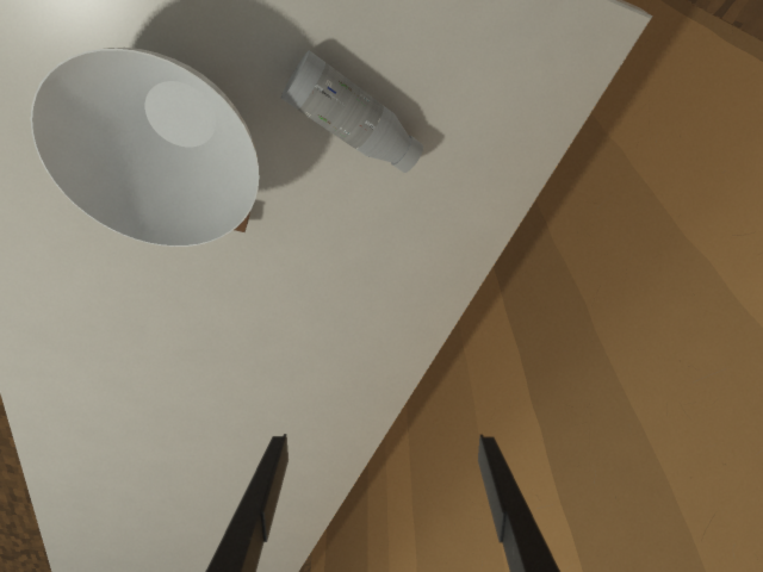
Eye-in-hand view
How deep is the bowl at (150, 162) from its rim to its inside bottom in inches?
3.3in
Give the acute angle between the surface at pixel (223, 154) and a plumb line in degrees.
38°
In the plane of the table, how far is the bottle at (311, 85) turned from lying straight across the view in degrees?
37°
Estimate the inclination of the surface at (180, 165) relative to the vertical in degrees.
39°
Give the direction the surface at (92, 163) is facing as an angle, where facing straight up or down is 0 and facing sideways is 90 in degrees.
61°
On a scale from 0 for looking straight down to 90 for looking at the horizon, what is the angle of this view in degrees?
42°
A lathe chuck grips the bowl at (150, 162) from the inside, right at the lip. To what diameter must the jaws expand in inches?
6.3in
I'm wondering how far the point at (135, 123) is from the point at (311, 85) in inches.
6.6in
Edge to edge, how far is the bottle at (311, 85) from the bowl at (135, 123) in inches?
1.5in
